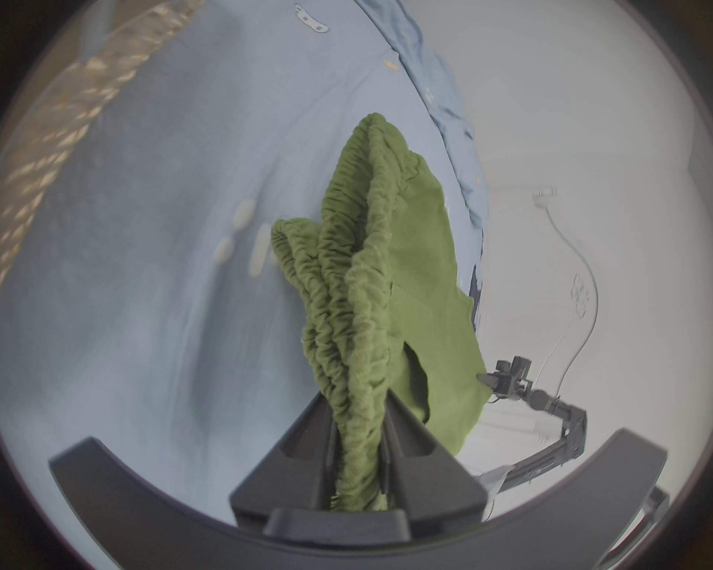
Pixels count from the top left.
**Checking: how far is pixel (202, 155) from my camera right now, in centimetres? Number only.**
6.0

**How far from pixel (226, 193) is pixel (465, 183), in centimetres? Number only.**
71.2

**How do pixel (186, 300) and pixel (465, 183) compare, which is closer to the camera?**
pixel (186, 300)

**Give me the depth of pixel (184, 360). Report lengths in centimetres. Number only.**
6.1

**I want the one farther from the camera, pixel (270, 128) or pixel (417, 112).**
pixel (417, 112)

